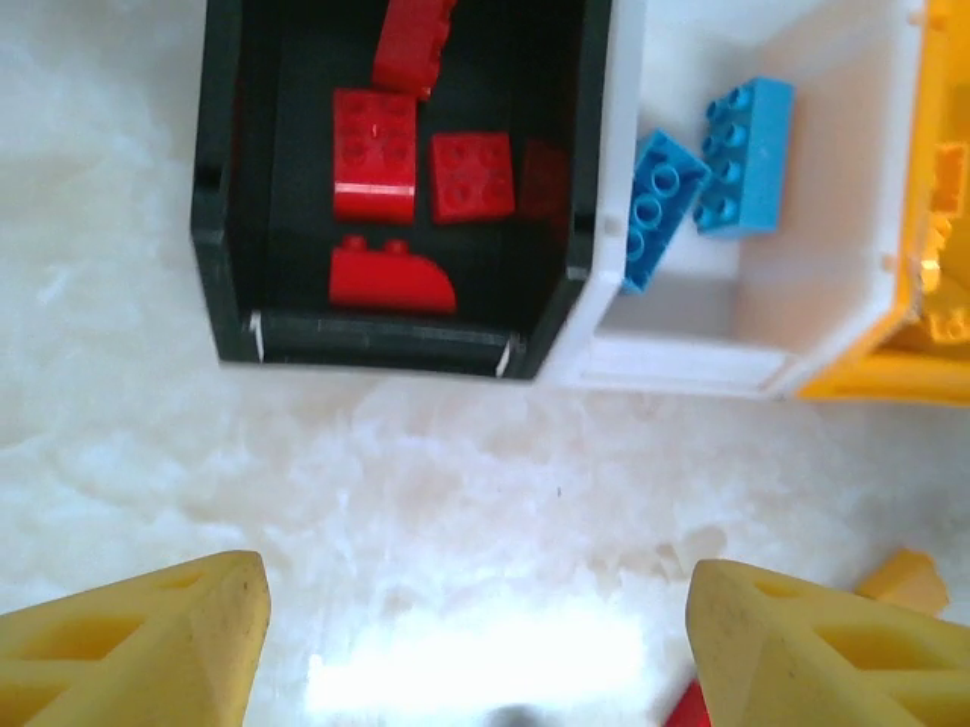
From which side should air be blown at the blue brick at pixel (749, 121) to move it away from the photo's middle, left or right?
Left
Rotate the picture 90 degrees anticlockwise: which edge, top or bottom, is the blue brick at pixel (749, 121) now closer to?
Top
